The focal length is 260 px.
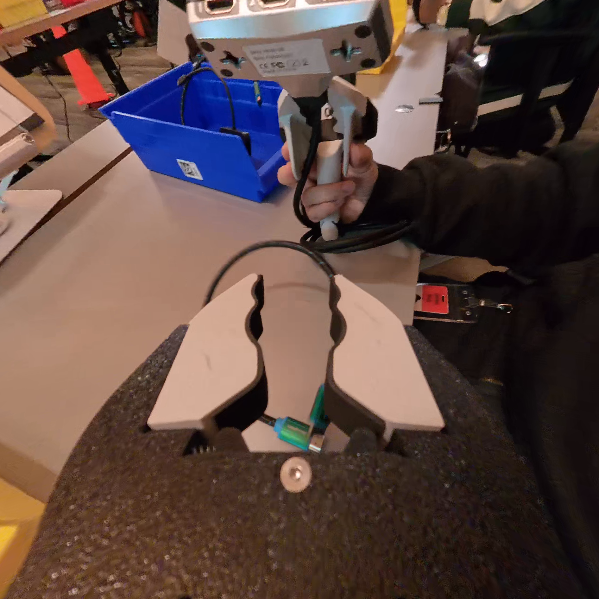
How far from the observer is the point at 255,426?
226mm

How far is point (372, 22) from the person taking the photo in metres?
0.107

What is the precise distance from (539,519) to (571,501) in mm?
237

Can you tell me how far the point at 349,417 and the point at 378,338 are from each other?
1.10 inches

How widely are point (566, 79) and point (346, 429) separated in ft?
4.089

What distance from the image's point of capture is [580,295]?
0.226 metres

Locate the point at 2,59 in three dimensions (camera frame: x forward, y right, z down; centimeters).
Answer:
(120.5, -141.5, -114.2)

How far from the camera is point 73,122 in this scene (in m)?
2.475

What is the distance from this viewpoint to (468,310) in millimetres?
332

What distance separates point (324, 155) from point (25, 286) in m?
0.428

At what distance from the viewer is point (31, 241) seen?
398 mm

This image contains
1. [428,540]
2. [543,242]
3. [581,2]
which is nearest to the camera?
[428,540]

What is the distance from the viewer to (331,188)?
0.849ft

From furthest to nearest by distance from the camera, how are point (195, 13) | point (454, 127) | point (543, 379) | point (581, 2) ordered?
point (454, 127), point (581, 2), point (543, 379), point (195, 13)

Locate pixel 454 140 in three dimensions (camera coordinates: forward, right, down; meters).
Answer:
(1.001, 0.605, -0.623)

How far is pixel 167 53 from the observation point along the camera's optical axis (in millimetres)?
2633

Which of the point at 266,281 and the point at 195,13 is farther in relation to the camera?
the point at 266,281

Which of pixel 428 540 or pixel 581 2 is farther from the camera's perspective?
pixel 581 2

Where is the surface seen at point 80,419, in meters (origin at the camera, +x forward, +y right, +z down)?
(0.244, -0.211, 0.115)

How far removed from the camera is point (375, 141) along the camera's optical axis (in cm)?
46.0

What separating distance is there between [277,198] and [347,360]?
1.217ft

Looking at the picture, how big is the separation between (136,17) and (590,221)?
6.059 m
